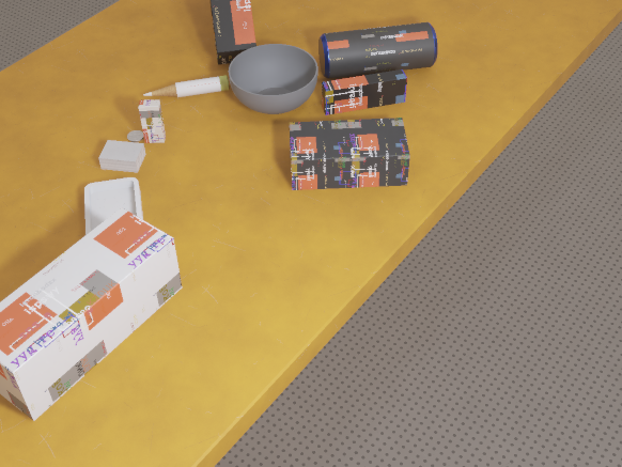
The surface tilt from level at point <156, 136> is 90 degrees.
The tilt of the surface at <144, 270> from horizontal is 89 degrees.
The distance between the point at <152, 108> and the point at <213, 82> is 111mm.
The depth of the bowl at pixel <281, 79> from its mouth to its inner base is 43mm.
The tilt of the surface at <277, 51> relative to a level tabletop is 84 degrees.
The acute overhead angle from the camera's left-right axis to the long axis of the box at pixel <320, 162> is 3 degrees.
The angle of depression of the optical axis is 46 degrees.
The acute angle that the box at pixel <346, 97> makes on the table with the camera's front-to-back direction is 77 degrees.
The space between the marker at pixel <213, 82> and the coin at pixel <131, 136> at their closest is 56mm.
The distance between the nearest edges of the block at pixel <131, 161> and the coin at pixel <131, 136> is 18mm.
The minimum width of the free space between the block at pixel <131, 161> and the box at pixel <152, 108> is 17mm.
